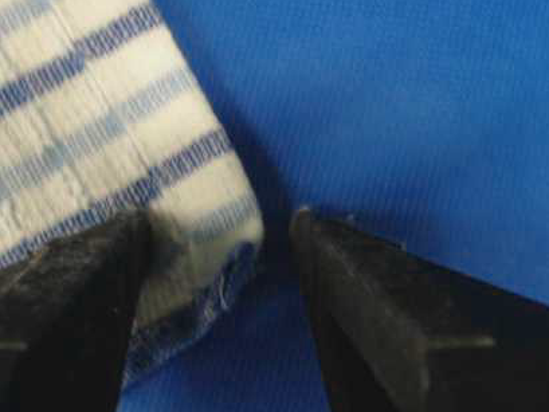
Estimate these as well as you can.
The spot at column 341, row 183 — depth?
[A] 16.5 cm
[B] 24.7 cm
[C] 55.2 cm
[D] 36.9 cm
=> [A]
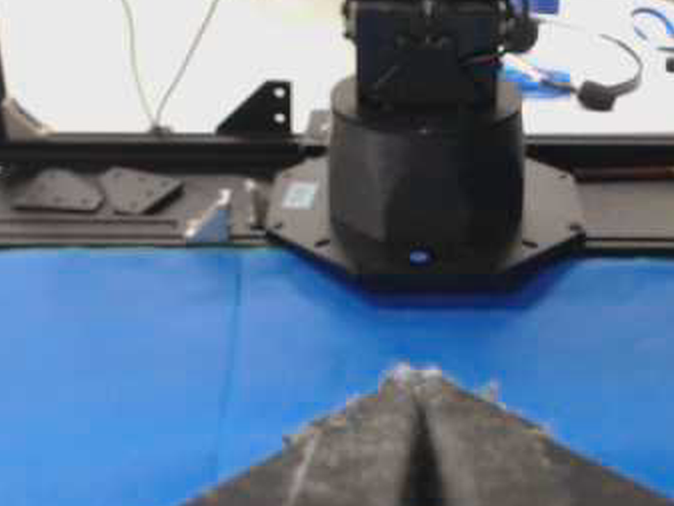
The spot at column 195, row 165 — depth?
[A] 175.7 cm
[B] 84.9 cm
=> [B]
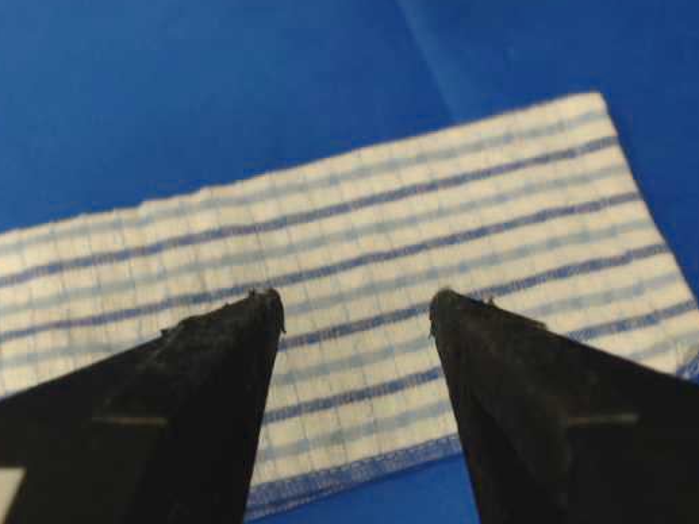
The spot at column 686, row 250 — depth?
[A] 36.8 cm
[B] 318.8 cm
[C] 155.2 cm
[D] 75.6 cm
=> [A]
